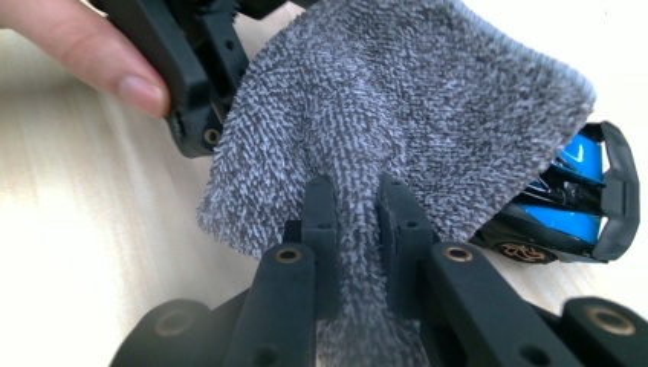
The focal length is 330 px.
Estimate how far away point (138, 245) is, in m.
0.15
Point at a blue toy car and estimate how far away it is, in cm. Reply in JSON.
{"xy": [567, 222], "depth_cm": 13.0}
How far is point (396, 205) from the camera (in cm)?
8.4
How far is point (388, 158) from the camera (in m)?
0.11
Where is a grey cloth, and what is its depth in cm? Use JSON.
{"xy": [392, 87], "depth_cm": 13.4}
